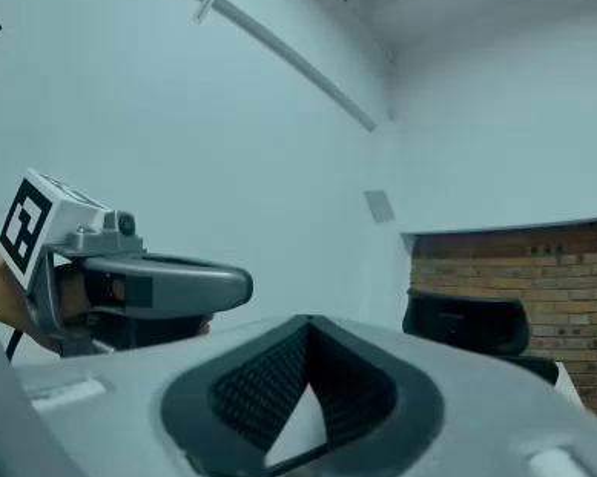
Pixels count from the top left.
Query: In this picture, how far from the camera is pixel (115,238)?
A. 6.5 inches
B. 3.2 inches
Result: A. 6.5 inches
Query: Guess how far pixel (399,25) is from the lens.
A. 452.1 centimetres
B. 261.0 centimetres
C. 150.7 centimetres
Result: C. 150.7 centimetres
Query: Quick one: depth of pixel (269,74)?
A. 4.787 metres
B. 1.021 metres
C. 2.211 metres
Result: B. 1.021 metres
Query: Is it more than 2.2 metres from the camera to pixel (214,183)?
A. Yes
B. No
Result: B. No
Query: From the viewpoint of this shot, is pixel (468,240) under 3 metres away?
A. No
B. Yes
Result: B. Yes
